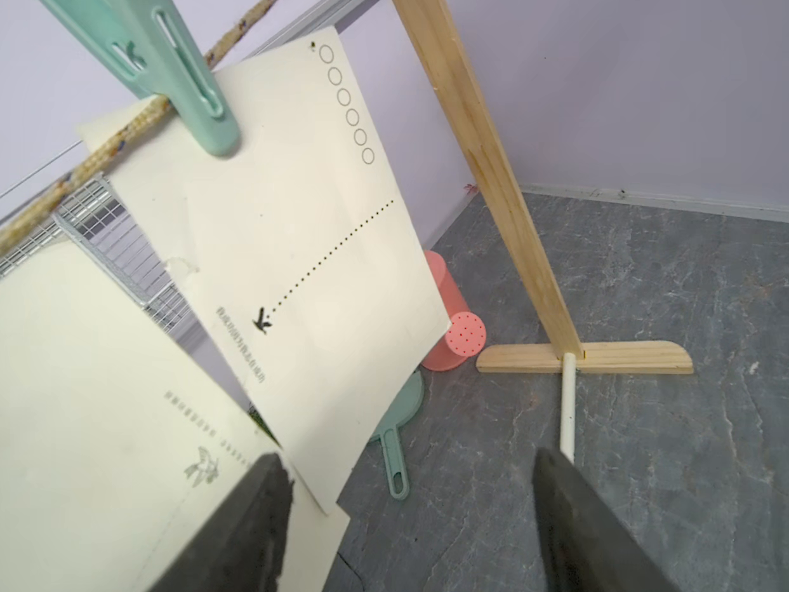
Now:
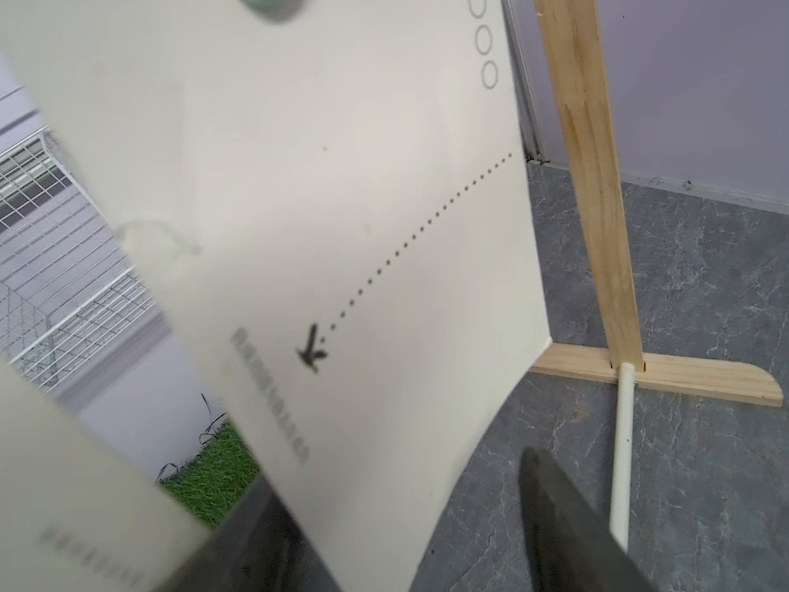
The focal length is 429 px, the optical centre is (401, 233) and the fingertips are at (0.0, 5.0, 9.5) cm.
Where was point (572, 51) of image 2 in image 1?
[463, 112]
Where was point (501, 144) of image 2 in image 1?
[383, 195]
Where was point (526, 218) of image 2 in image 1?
[422, 238]
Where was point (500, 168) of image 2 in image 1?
[385, 210]
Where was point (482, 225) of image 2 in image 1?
[376, 246]
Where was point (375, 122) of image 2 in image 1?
[298, 192]
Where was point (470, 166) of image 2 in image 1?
[362, 212]
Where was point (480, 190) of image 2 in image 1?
[371, 225]
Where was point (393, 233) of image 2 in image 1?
[310, 256]
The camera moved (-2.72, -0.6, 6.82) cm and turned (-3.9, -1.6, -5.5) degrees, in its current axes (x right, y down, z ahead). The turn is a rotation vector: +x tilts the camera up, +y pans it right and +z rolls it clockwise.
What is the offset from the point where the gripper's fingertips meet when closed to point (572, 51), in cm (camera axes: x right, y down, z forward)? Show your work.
Match in image 1: (463, 112)
Lens distortion: small
Without the rotation = (463, 112) rotated by (3.9, 1.6, 5.5) degrees = (490, 86)
Disparity in x = 490 - 572 = -82 px
Pixels from centre = 490 - 401 = 89 px
Depth = (focal length · move right - pixels from centre · move ahead) / disparity = (429 · (-2.72) - 89 · 6.82) / (-82) = (-1166.88 - 606.98) / (-82) = -1773.86 / (-82) = 21.6 cm
Right of the camera ≈ 8.7 cm
Down from the camera ≈ -8.6 cm
From the fingertips = (right, down, depth) - fingertips = (8.7, -8.6, 21.6) - (0.0, 5.0, 9.5) = (8.7, -13.6, 12.1) cm
Is that point where the fingertips would close? no
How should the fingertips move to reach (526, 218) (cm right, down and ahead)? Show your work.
Match in image 1: (422, 238)
Lens distortion: small
Without the rotation = (422, 238) rotated by (3.9, 1.6, 5.5) degrees = (435, 211)
Disparity in x = 435 - 526 = -91 px
Pixels from centre = 435 - 401 = 34 px
Depth = (focal length · move right - pixels from centre · move ahead) / disparity = (429 · (-2.72) - 34 · 6.82) / (-91) = (-1166.88 - 231.88) / (-91) = -1398.76 / (-91) = 15.4 cm
Right of the camera = (x - centre x) · depth / focal length = (526 - 401) · 15.4 / 429 = 4.5 cm
Down from the camera = (y - centre y) · depth / focal length = (218 - 233) · 15.4 / 429 = -0.5 cm
From the fingertips = (right, down, depth) - fingertips = (4.5, -0.5, 15.4) - (0.0, 5.0, 9.5) = (4.5, -5.5, 5.9) cm
Is that point where the fingertips would close? no
